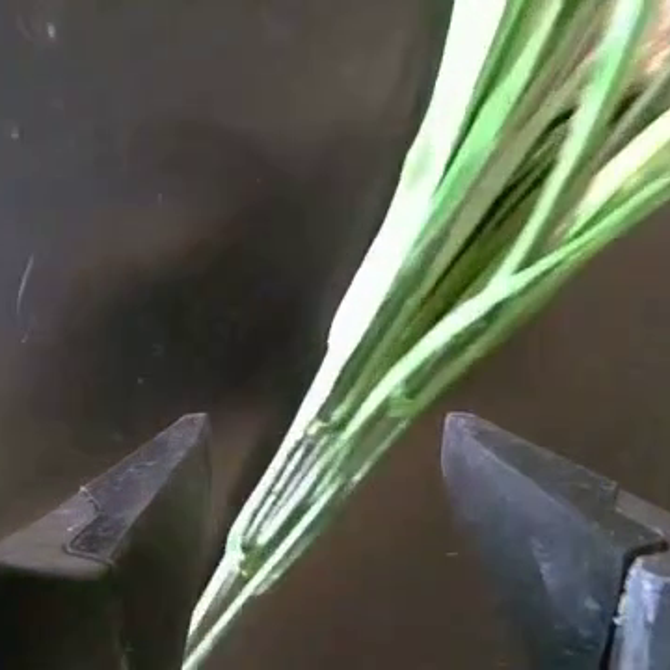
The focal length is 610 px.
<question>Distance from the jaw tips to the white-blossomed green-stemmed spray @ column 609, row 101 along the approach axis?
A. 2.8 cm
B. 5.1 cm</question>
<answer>A</answer>
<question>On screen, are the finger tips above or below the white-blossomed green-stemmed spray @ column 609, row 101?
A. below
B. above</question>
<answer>A</answer>
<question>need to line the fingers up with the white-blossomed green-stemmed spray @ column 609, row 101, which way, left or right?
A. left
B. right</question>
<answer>B</answer>
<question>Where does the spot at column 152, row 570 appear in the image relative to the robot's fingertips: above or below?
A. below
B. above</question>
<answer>A</answer>
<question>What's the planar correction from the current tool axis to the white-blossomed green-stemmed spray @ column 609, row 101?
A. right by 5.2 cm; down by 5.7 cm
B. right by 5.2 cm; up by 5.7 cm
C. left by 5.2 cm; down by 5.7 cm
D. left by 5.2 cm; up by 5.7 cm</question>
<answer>B</answer>
